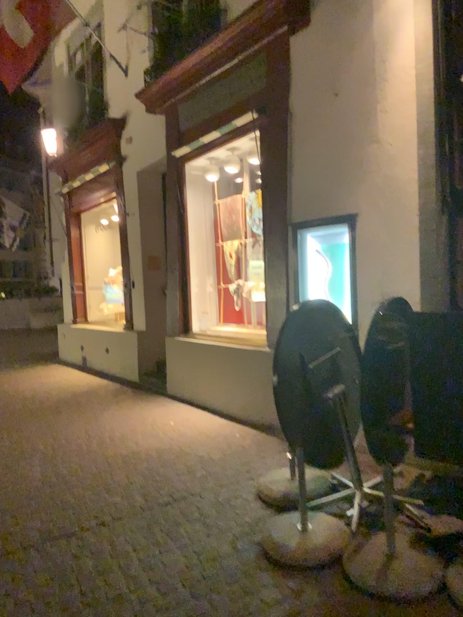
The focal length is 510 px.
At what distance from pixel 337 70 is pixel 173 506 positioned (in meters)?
3.32

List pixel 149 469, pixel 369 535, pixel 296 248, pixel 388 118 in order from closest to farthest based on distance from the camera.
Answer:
pixel 369 535 < pixel 388 118 < pixel 149 469 < pixel 296 248

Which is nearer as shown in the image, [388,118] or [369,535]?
[369,535]

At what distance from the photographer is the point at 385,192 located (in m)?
3.63

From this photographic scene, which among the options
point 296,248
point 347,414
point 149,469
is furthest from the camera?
point 296,248

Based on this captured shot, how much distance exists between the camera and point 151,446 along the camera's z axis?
14.3ft

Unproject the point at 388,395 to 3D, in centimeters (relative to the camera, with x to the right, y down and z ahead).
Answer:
(87, 52, 285)

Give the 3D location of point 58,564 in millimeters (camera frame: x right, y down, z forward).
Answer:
(-902, 1371, 2684)

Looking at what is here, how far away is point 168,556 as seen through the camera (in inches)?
106

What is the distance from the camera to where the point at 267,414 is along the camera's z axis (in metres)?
4.64

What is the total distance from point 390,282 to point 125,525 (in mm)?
2355

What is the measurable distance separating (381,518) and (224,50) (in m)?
4.17

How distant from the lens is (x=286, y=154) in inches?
171

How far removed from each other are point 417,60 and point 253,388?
2960 mm

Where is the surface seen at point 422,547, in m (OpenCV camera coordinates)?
(0.94, 1.21, 2.53)

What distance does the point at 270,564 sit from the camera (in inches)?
101

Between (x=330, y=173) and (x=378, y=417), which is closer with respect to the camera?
(x=378, y=417)

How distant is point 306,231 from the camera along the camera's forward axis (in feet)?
14.0

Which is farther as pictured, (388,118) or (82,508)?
(388,118)

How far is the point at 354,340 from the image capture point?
355 cm

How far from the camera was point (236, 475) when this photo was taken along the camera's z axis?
3.66 m

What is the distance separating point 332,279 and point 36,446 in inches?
116

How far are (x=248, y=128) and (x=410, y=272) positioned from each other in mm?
2202
